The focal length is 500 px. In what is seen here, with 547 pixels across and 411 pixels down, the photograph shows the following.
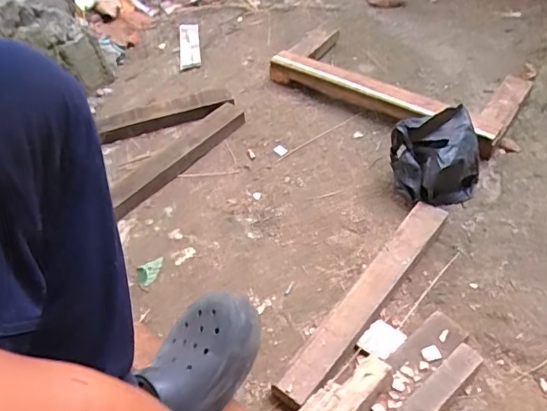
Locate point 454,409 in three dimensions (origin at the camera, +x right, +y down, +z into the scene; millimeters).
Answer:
(260, 293, 719)

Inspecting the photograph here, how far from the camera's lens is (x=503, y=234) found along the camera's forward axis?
0.92 meters

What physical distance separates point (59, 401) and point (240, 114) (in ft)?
3.22

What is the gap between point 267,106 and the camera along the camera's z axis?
124.9 cm

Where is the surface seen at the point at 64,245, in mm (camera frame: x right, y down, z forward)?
(-151, 29, 362)

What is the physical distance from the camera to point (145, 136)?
1197 millimetres

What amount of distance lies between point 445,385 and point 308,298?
26.1cm

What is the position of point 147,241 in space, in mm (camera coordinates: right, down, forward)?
(-247, 69, 979)

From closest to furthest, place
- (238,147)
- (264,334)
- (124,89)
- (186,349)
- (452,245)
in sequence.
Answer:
(186,349) → (264,334) → (452,245) → (238,147) → (124,89)

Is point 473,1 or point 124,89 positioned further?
point 473,1

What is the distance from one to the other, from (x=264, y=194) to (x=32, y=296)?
0.71 meters

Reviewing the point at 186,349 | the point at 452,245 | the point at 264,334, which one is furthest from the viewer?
the point at 452,245

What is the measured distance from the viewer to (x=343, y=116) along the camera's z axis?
1198 mm

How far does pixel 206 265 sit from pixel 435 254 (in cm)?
42.1

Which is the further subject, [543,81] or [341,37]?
[341,37]

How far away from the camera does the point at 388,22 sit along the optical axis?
1502 mm

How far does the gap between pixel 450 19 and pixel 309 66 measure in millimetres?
535

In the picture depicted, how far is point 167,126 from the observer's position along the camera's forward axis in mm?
1208

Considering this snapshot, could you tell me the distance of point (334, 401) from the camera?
26.09 inches

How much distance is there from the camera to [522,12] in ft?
4.89

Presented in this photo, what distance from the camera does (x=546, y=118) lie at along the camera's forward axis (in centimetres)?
112.6

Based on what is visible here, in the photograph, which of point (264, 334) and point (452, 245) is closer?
point (264, 334)

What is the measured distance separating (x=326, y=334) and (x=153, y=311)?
0.989 ft
